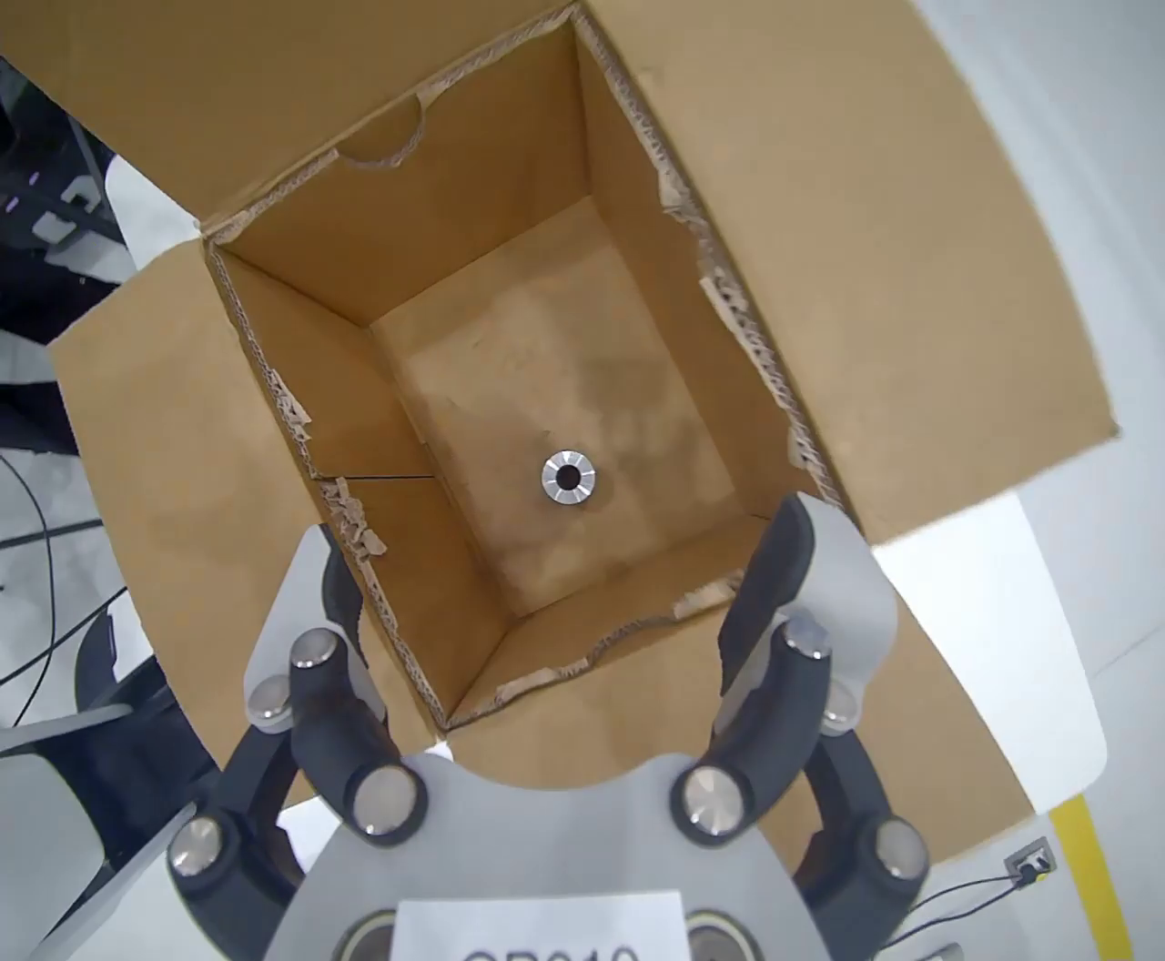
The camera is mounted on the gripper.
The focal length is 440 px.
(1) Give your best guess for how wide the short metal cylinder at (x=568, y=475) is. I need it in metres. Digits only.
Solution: 0.039
